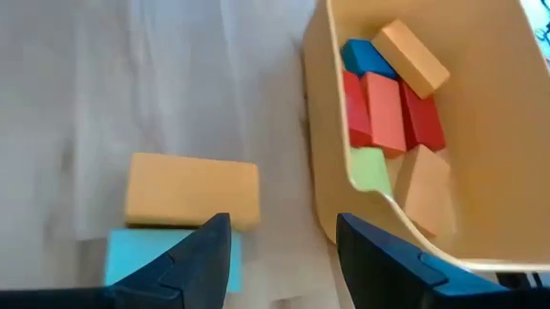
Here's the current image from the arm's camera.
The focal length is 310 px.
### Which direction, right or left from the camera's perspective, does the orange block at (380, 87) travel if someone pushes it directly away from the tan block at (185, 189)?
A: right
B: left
A

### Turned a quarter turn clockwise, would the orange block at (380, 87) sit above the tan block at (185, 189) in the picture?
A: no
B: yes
A

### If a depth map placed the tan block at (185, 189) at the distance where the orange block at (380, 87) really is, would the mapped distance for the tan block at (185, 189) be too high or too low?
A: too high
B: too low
A

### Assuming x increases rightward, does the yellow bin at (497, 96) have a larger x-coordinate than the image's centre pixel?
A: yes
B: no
A

